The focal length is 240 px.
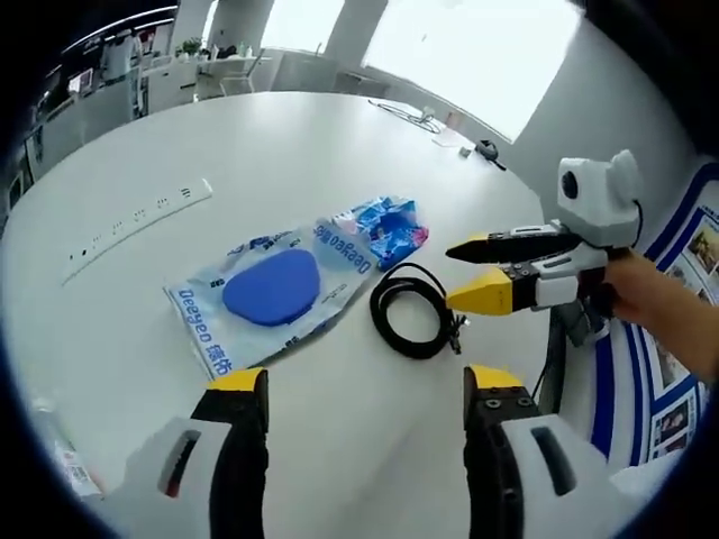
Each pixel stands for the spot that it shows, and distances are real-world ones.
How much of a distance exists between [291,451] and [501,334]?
32.1 centimetres

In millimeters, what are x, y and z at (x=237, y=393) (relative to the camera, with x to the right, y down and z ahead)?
(-52, 51, 76)

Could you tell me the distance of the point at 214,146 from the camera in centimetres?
36.3

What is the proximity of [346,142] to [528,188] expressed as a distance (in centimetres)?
128.8

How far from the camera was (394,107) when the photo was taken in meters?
1.17

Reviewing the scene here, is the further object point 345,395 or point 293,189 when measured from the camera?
point 293,189

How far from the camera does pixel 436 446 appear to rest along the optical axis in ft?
0.60

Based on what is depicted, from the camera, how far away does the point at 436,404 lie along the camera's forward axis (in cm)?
21.4

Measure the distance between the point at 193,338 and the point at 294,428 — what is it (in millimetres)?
115

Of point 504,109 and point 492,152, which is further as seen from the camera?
point 504,109

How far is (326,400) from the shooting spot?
18.6 cm

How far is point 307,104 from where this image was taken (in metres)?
0.69

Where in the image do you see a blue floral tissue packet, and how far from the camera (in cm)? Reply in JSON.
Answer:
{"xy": [388, 230], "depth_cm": 34.6}

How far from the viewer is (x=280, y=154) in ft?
1.34

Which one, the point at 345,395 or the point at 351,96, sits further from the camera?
the point at 351,96

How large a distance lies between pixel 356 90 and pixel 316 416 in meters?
2.18

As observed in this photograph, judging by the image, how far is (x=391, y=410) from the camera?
198mm

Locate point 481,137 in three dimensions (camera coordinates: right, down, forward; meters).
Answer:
(0.986, -1.111, 1.630)
